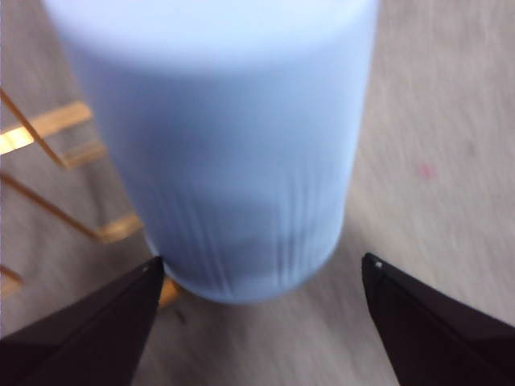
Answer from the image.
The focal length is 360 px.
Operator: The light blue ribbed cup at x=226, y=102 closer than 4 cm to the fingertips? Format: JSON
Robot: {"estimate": false}
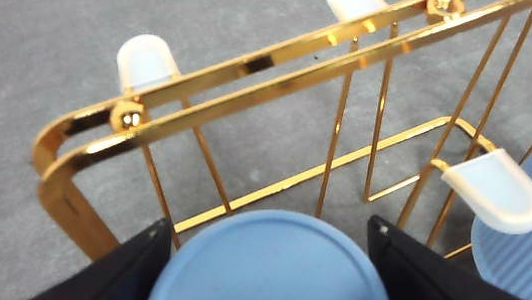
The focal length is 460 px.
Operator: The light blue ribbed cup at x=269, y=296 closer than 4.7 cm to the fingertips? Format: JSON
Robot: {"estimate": true}
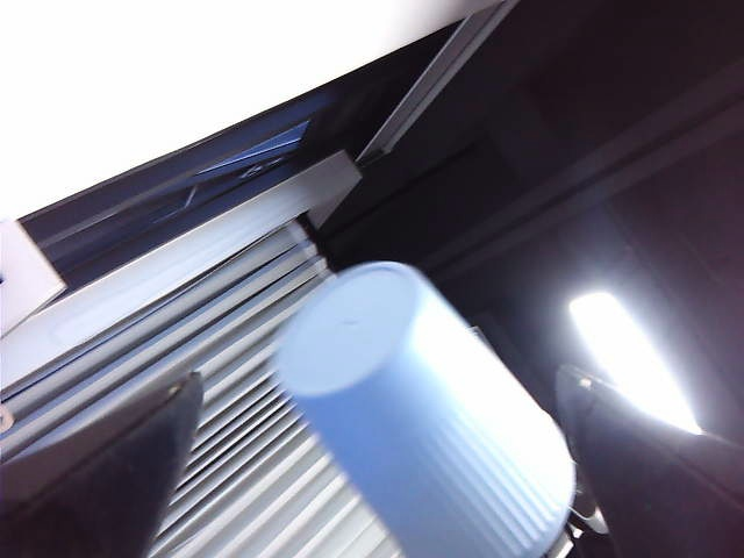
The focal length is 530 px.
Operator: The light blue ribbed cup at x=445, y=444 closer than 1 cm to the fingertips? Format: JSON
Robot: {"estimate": false}
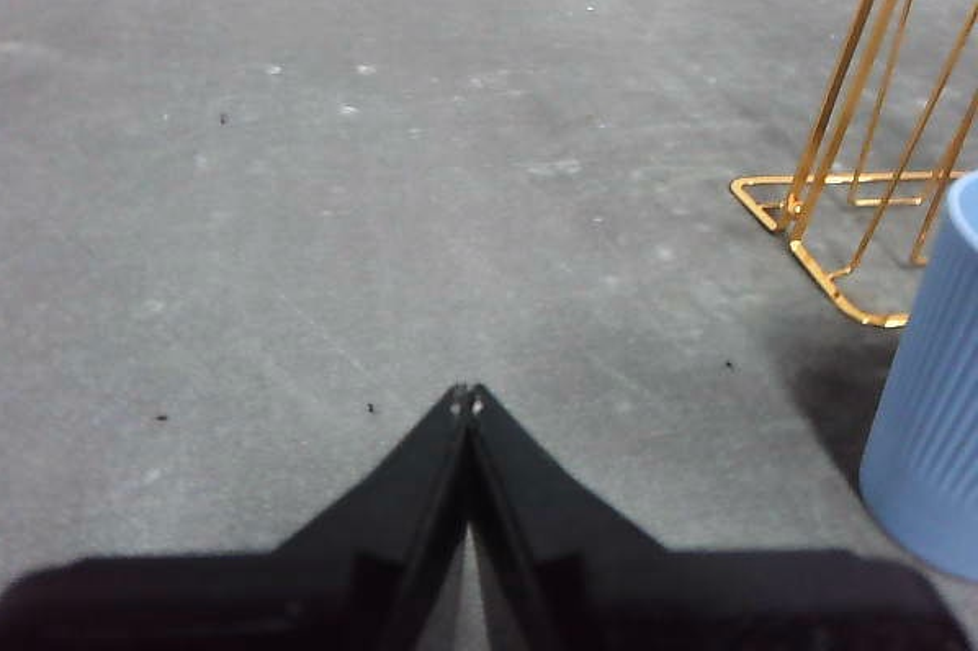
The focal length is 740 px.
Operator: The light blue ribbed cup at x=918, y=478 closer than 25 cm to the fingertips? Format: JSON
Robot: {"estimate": true}
